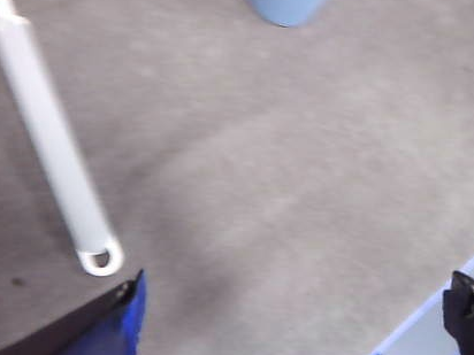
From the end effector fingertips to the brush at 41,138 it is 22.4 cm.
